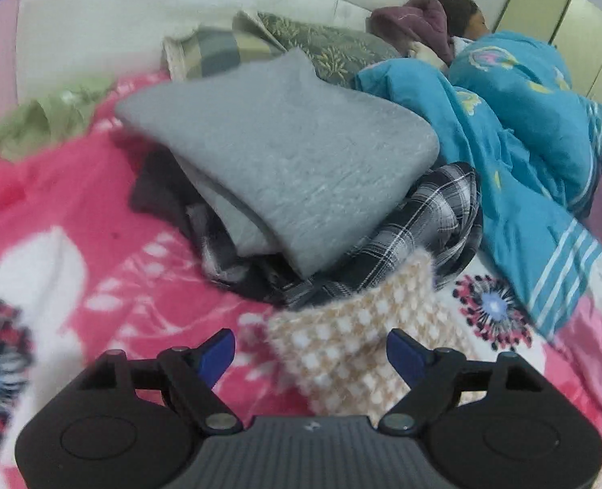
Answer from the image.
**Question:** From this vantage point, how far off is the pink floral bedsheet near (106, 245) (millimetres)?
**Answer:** 193

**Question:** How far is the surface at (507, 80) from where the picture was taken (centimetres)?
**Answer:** 41.5

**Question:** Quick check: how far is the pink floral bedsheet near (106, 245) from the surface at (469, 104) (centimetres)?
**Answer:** 52.8

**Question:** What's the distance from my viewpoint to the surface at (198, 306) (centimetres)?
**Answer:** 18.9

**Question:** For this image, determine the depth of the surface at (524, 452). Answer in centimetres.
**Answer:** 3.7

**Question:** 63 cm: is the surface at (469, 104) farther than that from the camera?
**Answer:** No

